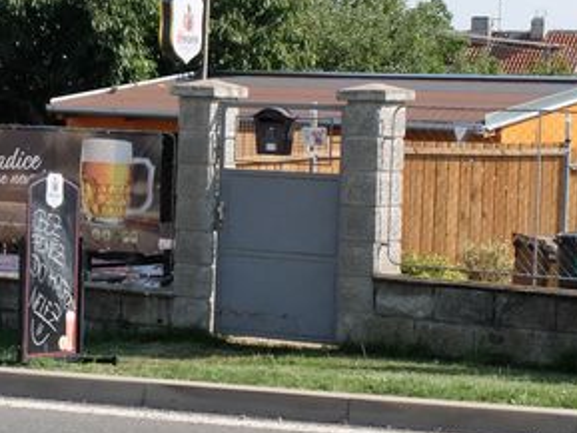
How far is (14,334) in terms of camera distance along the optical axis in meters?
15.2

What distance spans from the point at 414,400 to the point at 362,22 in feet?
123

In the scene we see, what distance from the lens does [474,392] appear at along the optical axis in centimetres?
1198

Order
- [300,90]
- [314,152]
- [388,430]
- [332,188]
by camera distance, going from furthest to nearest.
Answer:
[300,90] → [314,152] → [332,188] → [388,430]

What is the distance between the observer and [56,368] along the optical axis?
13.0 meters

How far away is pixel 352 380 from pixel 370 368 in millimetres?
1299

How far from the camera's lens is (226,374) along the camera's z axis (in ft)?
42.0

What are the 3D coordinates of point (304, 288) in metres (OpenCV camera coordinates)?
(0.14, 0.63, 14.99)

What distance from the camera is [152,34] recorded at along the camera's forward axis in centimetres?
2942

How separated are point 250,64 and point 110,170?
15.5 metres

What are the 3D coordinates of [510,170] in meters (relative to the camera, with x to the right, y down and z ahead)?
(2.73, -0.57, 21.21)

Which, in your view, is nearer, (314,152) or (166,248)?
(166,248)

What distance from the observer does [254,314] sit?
15.1m

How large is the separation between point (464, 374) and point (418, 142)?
9216 mm

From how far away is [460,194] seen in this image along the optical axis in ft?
68.9

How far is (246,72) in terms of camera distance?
29146 mm

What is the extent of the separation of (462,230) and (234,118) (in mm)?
6304

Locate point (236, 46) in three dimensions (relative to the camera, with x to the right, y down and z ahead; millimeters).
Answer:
(-936, -3066, 30585)

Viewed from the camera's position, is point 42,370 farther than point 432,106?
No

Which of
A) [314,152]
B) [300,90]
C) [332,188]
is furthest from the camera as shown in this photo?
[300,90]

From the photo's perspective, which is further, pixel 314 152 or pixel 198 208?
pixel 314 152

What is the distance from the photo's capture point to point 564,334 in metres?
13.9

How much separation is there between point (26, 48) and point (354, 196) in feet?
49.8
